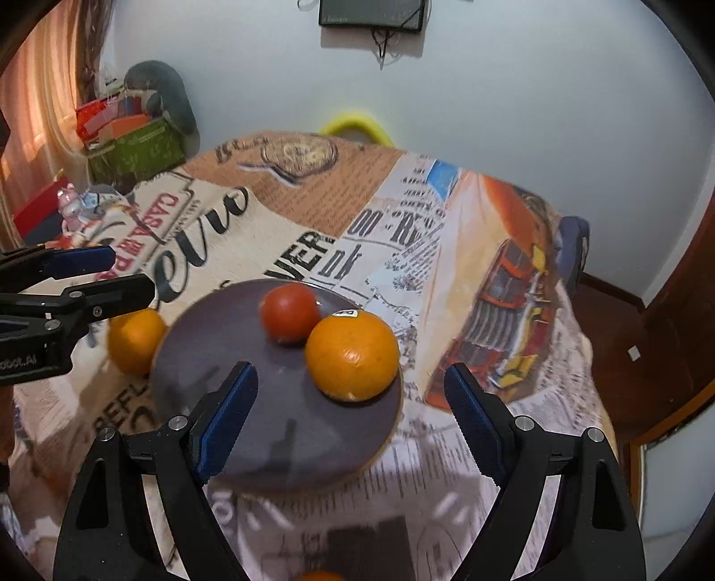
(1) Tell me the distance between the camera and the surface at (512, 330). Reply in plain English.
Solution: It's roughly 25.1 cm from the lens.
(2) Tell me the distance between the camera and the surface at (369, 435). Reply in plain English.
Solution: It's roughly 17.3 cm from the lens.
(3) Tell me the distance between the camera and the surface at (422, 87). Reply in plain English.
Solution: It's roughly 84.5 cm from the lens.
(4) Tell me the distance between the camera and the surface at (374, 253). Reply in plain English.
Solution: It's roughly 30.9 cm from the lens.
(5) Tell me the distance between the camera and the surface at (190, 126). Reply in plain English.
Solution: It's roughly 108.4 cm from the lens.
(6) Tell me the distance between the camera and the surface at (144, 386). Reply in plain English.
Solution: It's roughly 18.1 cm from the lens.
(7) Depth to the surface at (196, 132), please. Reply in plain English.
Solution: Roughly 116.0 cm.
